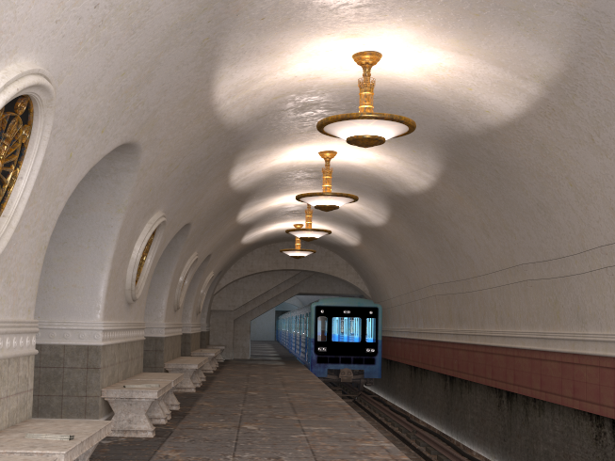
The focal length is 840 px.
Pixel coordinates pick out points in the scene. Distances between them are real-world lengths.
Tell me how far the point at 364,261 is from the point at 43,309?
16.7m

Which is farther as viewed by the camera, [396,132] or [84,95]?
[396,132]

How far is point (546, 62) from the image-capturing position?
7.61 metres

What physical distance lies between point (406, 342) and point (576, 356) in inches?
465

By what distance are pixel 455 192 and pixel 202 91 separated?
5.95 meters

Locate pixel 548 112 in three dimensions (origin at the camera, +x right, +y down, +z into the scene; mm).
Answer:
(2401, -1176, 8480)

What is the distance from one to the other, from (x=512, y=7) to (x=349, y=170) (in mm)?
7951

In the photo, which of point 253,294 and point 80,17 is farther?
point 253,294

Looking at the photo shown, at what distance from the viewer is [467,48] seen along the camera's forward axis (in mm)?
8046

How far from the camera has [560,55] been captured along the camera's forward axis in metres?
7.35

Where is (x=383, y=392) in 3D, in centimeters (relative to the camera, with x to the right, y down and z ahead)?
(240, 512, 2630)

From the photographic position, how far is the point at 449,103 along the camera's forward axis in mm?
9702

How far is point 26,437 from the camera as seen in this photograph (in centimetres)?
502

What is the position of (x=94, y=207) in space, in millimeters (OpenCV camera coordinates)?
(-2213, -240, 8608)

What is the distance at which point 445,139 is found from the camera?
36.2 feet

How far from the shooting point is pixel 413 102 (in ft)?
33.1

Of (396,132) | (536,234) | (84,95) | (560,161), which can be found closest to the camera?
(84,95)

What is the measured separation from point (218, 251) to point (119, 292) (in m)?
10.9

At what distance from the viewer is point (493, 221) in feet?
40.4

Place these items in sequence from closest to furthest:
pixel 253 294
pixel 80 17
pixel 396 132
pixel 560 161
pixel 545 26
pixel 80 17
pixel 545 26
pixel 396 132
pixel 560 161
pixel 253 294

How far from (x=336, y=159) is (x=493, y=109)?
4.96 metres

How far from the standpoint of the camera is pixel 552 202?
32.9 feet

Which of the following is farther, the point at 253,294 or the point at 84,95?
the point at 253,294
